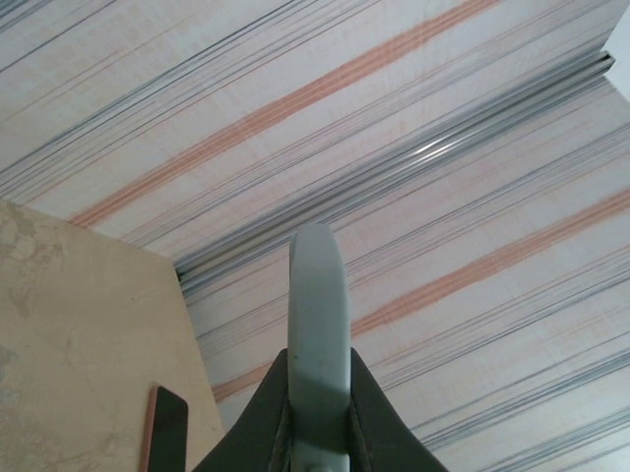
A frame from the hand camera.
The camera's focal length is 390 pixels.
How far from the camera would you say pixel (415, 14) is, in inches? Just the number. 18.5
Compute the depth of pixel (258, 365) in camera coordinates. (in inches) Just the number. 29.5
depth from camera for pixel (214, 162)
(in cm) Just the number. 56.8
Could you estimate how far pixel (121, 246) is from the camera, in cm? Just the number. 63.8
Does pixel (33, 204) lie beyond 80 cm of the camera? no
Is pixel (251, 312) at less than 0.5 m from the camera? no
